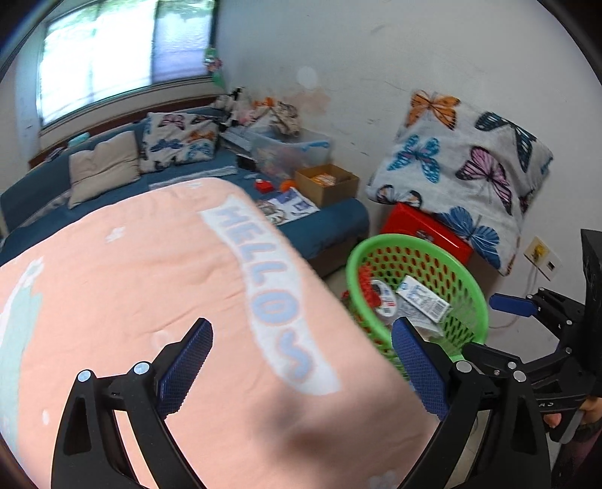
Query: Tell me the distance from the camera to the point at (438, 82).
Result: 573 mm.
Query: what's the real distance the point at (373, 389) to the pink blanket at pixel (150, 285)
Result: 311 mm.
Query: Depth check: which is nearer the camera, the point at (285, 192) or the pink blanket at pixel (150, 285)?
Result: The pink blanket at pixel (150, 285).
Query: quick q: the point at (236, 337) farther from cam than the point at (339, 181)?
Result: No.
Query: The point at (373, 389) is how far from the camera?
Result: 206 mm.
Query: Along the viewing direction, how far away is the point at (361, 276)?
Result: 351 mm.
